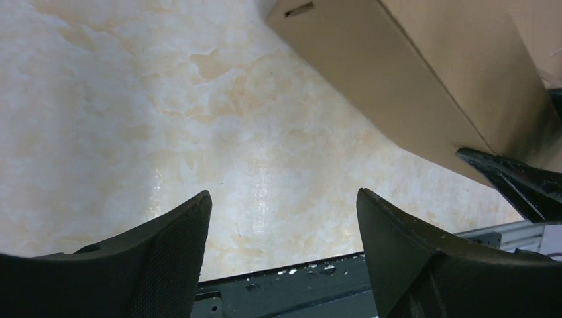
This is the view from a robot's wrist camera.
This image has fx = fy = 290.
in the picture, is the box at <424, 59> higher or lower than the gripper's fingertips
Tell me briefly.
In the picture, the box at <424, 59> appears higher than the gripper's fingertips.
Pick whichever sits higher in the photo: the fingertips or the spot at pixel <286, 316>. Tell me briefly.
In the photo, the fingertips appear higher than the spot at pixel <286, 316>.
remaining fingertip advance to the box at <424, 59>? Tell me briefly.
Roughly 7.6 cm ahead of the tips.
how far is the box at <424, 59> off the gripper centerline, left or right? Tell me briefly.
Best guess: 8.4 cm right.
